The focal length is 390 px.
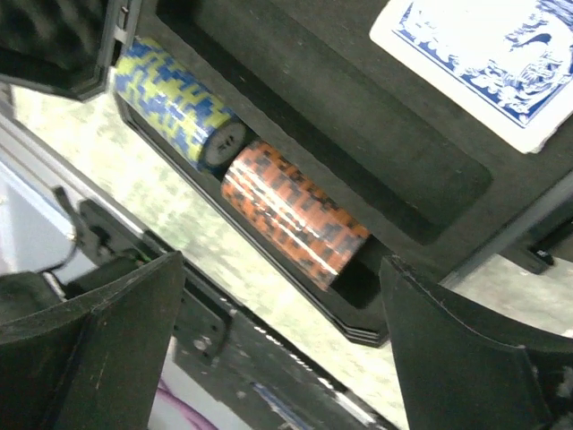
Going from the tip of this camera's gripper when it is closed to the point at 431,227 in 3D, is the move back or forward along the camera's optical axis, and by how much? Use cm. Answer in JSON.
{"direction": "forward", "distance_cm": 2.3}

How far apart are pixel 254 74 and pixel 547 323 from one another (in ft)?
0.64

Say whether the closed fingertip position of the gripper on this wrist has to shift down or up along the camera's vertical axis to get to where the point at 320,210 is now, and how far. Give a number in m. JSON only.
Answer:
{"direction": "up", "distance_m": 0.020}

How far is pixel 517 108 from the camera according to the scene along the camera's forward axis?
0.383ft

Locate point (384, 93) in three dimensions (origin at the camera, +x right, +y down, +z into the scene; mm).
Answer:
(42, -52, 166)

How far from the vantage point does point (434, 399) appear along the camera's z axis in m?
0.09

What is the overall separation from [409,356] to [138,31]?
20.2 cm

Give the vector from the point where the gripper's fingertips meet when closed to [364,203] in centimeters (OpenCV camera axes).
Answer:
(3.6, -2.3, 1.7)

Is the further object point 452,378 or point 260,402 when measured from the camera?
point 260,402

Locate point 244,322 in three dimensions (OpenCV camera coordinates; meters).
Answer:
(-0.034, 0.089, 0.324)

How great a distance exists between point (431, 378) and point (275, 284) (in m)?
0.20

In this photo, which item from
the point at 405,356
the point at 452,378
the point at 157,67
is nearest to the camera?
the point at 452,378

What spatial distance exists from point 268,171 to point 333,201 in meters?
0.03

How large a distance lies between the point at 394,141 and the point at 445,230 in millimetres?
45

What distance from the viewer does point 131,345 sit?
0.10m

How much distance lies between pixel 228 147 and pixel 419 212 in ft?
0.33

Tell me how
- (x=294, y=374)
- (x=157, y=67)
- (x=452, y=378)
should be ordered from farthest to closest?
1. (x=294, y=374)
2. (x=157, y=67)
3. (x=452, y=378)

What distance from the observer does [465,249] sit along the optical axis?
14.9 cm

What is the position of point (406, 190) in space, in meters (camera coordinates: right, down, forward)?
(0.055, -0.011, 0.176)

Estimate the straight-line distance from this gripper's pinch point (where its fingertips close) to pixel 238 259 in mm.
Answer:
159

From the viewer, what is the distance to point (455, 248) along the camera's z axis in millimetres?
151

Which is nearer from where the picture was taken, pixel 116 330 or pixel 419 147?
pixel 116 330

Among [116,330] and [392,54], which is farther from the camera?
[392,54]

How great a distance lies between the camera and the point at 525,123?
11.7 centimetres

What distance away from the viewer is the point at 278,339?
31.2 cm

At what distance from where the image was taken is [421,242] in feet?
0.53

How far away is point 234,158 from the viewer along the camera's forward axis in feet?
0.72
